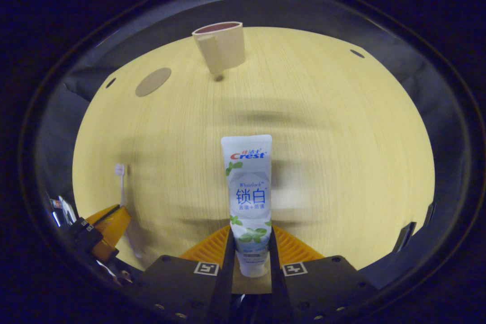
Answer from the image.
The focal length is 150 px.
How wide do my fingers need to spread to hold the white toothpaste tube (inches)? Just the number.
1.3
Which one is less deep in the scene, the round brown coaster or the white toothpaste tube?
white toothpaste tube
If you measured straight from the toothbrush @ (120,170) to the round brown coaster @ (153,81) with a ruler, what would you get (inches)? Just the number.
7.6
